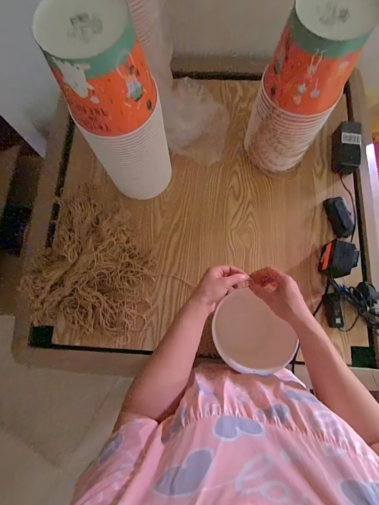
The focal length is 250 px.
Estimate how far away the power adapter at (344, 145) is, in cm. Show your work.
Edge pixels: (347, 121), (345, 175)
Real span ≈ 14.5 cm
Span in the image = √((347 − 345)² + (175 − 121)²) = 54 px
Distance from the camera = focal length × real span / span in the image = 250 × 14.5 / 54 = 67.1 cm
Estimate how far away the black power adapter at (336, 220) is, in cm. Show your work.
Edge pixels: (332, 197), (346, 238)
Real span ≈ 11.1 cm
Span in the image = √((346 − 332)² + (238 − 197)²) = 43 px
Distance from the camera = focal length × real span / span in the image = 250 × 11.1 / 43 = 64.5 cm
